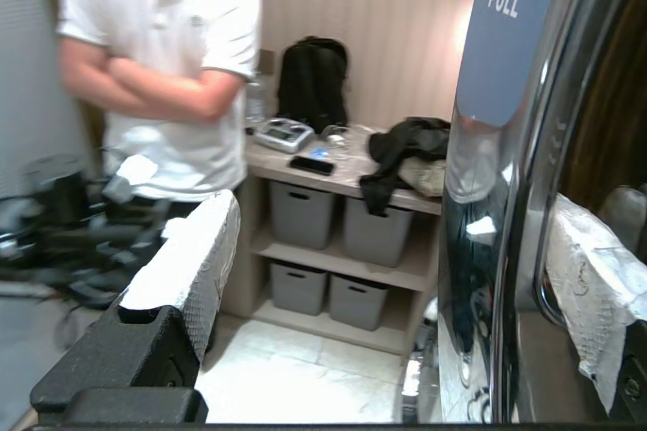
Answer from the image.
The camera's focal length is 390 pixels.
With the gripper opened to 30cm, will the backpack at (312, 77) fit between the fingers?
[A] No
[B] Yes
B
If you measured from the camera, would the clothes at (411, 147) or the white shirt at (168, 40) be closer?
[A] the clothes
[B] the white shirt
B
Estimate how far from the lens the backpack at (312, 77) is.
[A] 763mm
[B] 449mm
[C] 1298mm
C
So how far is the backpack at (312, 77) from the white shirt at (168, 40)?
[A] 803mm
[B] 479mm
B
